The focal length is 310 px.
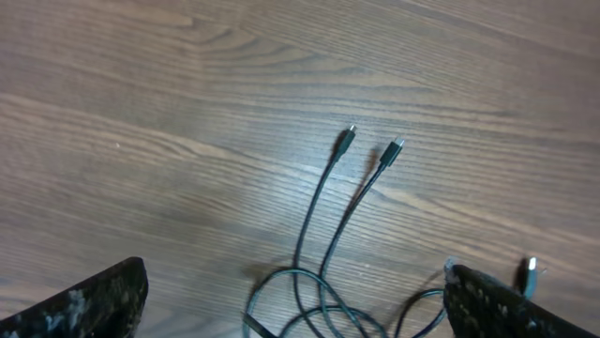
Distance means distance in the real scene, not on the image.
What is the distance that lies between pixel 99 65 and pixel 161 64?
2.30 inches

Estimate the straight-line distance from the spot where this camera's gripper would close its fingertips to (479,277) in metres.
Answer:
0.051

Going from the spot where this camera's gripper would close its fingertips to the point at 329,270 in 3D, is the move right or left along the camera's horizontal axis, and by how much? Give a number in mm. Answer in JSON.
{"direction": "right", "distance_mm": 30}

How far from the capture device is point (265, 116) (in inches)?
12.32

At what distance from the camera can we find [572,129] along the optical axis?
0.358 meters

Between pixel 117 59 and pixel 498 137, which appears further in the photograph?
pixel 498 137

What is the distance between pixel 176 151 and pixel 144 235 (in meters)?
0.085

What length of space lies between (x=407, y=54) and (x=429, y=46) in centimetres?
3.0

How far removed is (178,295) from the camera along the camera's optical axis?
0.287 metres

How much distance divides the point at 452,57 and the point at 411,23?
0.203ft

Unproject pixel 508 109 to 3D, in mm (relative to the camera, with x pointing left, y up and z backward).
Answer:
(-240, 70, -350)

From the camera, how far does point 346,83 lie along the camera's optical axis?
1.074 ft

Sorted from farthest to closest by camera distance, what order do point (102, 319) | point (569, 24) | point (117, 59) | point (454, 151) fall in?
point (569, 24) > point (454, 151) > point (117, 59) > point (102, 319)

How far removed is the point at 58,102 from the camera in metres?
0.289

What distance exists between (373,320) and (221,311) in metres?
0.152

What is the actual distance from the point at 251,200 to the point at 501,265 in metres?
0.280

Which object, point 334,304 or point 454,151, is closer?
point 334,304

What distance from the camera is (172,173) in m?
0.296

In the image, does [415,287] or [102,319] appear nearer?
[102,319]

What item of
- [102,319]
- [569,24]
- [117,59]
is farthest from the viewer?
[569,24]

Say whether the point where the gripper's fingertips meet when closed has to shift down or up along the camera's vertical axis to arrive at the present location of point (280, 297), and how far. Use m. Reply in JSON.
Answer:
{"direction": "down", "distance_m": 0.092}

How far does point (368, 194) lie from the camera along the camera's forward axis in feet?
1.048

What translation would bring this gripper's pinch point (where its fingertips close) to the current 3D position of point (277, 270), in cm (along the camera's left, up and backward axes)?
(2.2, -6.6, -20.4)

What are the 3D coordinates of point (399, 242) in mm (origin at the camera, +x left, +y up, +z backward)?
(-104, -77, -319)

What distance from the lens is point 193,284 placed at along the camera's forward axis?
29.0 centimetres

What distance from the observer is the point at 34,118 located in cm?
28.5

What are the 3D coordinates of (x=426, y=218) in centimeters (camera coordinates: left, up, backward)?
(-13.4, -5.2, -32.5)
